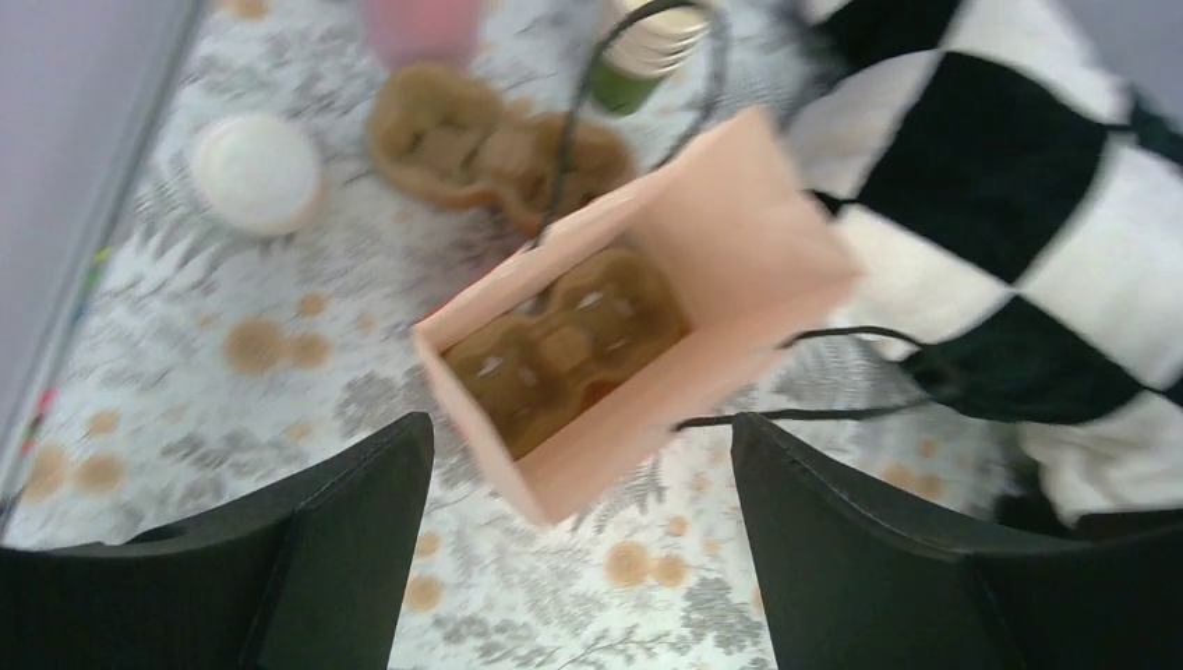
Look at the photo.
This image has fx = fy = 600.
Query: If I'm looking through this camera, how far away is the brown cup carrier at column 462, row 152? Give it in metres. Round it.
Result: Approx. 0.52m.
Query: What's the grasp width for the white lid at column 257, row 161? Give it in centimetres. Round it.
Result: Approx. 9cm.
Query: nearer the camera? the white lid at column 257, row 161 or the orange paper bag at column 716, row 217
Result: The orange paper bag.
